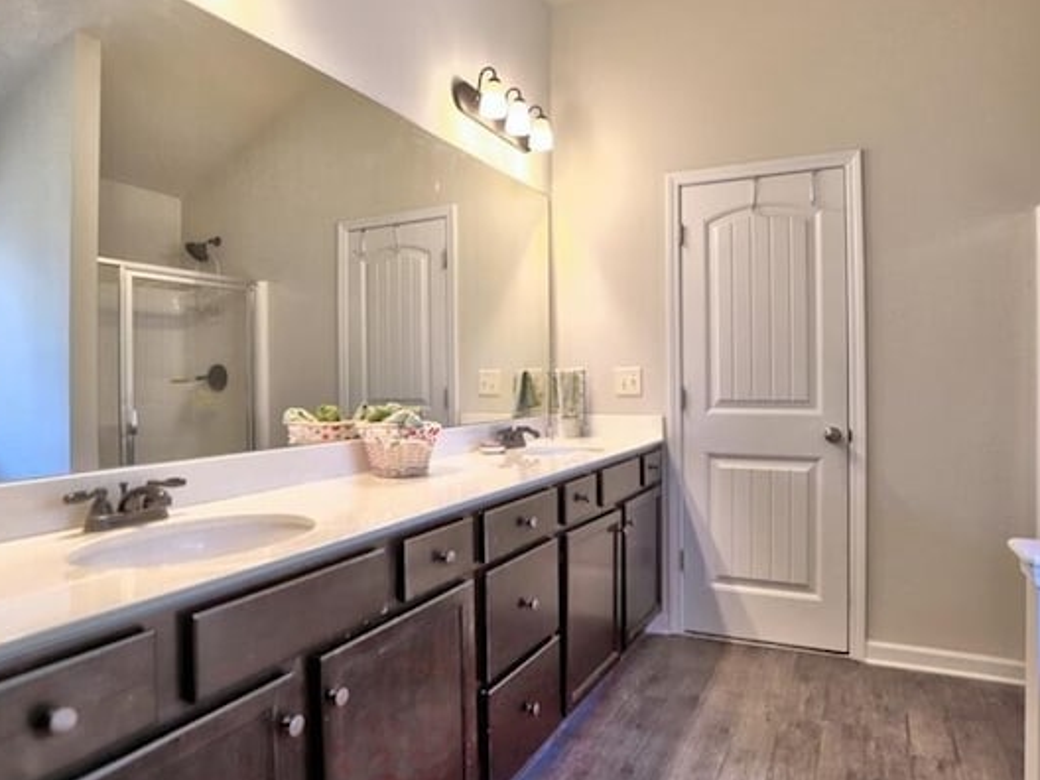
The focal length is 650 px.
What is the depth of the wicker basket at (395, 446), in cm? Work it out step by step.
Edge pixels: (359, 439), (438, 439)
Real size ≈ 21.7 cm
Size in the image = 438 - 359 = 79 px
Distance = focal length · real size / size in the image = 650 · 21.7 / 79 = 178.5 cm
